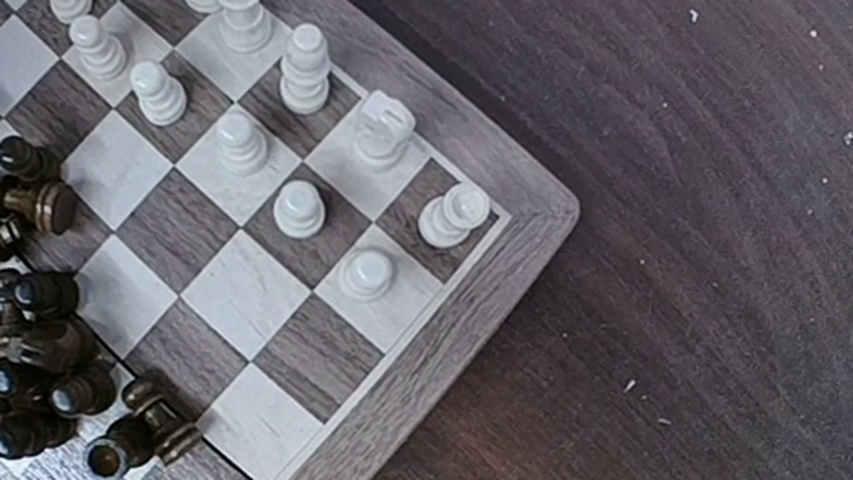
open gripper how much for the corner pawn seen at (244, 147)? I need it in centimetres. about 1.4 cm
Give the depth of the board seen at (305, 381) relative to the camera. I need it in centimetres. about 19.0 cm
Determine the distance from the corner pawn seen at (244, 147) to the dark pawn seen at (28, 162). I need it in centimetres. about 6.8 cm
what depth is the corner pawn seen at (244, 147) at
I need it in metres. about 0.190 m
